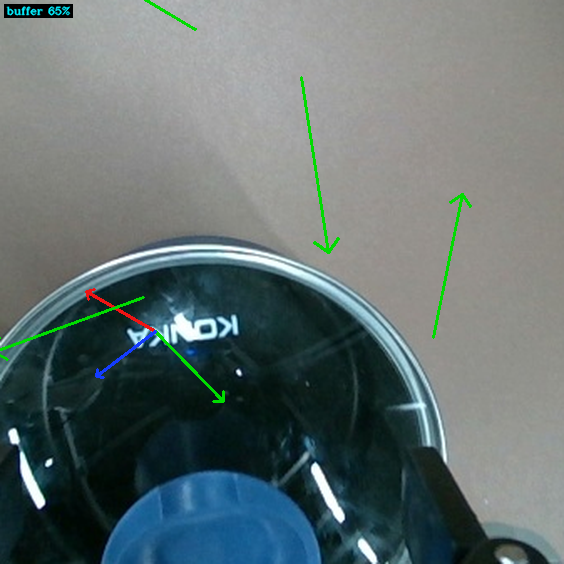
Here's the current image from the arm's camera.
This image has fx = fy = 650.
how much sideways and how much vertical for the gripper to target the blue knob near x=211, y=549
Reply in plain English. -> Shift it 0.2 centimeters to the left and 3.6 centimeters down.
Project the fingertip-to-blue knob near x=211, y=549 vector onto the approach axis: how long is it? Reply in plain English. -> Around 1.7 centimeters forward.
